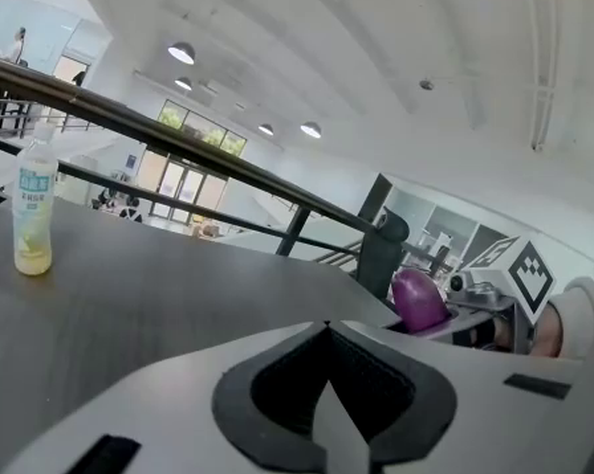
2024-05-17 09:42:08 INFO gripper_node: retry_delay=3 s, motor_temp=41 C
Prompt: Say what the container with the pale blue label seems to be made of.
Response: It seems to be made of clear plastic.

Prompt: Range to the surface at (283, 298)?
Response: About 0.53 m

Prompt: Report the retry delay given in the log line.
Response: The retry delay is 3 s.

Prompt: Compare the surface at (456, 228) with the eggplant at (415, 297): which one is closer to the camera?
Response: The eggplant at (415, 297)

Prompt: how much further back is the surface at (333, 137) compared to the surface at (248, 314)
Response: About 5.02 m

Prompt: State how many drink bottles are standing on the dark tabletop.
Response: There is one drink bottle on the tabletop.

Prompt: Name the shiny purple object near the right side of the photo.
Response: It looks like an eggplant, possibly a toy one.

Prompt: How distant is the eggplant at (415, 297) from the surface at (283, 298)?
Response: About 0.41 m

